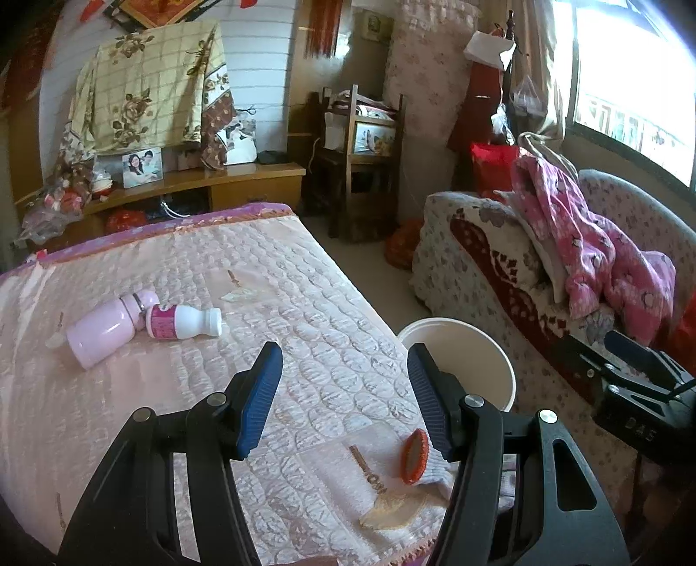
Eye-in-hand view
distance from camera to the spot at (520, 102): 38.5 in
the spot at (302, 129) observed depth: 60.8 in
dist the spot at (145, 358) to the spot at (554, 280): 35.9 in
